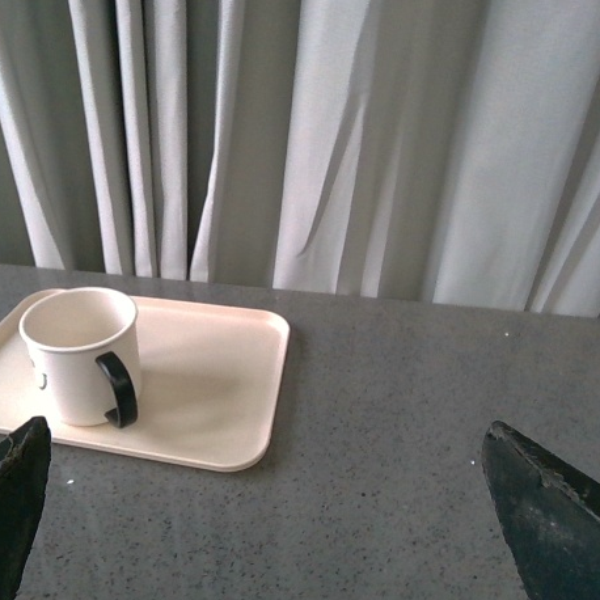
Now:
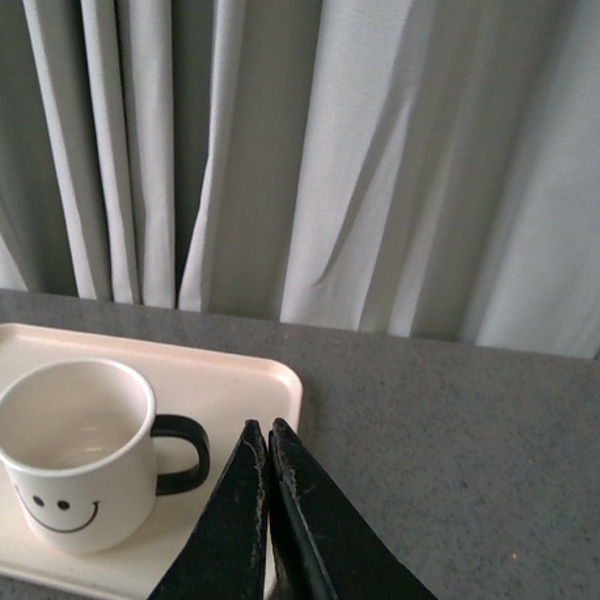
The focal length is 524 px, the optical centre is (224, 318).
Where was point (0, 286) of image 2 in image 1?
[41, 266]
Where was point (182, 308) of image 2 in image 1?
[193, 279]
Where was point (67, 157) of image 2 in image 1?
[103, 155]
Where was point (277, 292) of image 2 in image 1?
[269, 265]
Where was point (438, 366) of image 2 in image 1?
[399, 317]
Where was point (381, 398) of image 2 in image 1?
[353, 339]
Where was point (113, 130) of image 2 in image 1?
[140, 132]
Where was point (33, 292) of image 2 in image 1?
[69, 270]
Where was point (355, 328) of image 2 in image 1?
[333, 291]
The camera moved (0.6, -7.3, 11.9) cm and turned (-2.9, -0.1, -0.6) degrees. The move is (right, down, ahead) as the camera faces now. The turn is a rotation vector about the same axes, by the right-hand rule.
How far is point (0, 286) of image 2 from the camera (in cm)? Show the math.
In image 1: (41, 266)
Lens distortion: small
With the camera's turn undone = (41, 266) rotated by (2.9, 0.1, 0.6) degrees = (42, 237)
Shift in y = 237 - 286 = -49 px
Pixels from centre = 237 - 318 = -81 px
Depth = (focal length × move down - pixels from centre × move ahead) / shift = (524 × (-7.3) - (-81) × 11.9) / (-49) = (-3825.2 - (-963.9)) / (-49) = -2861.3 / (-49) = 58.4 cm
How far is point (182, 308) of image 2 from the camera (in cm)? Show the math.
In image 1: (193, 279)
Lens distortion: small
With the camera's turn undone = (193, 279) rotated by (2.9, 0.1, 0.6) degrees = (194, 252)
Shift in y = 252 - 308 = -56 px
Pixels from centre = 252 - 318 = -66 px
Depth = (focal length × move down - pixels from centre × move ahead) / shift = (524 × (-7.3) - (-66) × 11.9) / (-56) = (-3825.2 - (-785.4)) / (-56) = -3039.8 / (-56) = 54.3 cm
